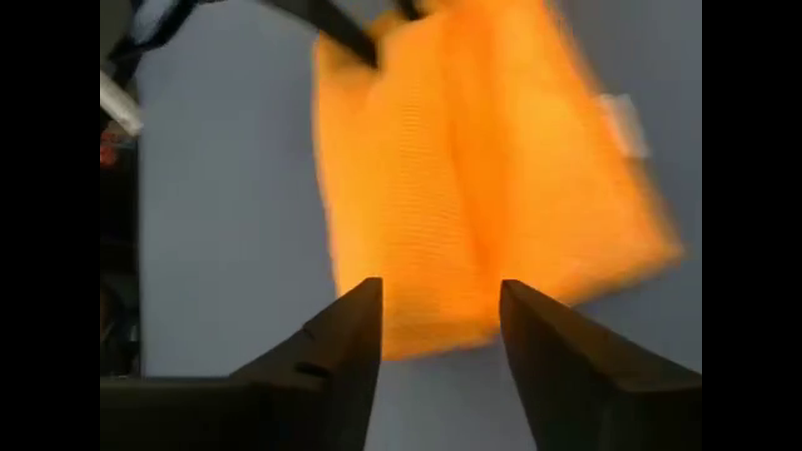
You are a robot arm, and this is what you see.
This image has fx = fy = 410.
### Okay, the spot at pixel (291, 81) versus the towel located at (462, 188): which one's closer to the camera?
towel located at (462, 188)

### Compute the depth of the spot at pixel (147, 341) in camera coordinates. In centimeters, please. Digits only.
38.0

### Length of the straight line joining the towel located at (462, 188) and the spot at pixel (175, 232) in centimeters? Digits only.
32.9

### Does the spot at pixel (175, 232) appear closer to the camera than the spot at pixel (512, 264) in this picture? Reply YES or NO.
NO

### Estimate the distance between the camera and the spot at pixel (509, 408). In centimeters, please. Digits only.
14.6

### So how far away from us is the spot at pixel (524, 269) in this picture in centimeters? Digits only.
13.2

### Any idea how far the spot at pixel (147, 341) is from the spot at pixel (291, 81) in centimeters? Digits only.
28.2

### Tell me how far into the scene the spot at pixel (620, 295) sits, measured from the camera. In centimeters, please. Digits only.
12.9

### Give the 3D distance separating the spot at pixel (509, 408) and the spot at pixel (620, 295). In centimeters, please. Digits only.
5.7

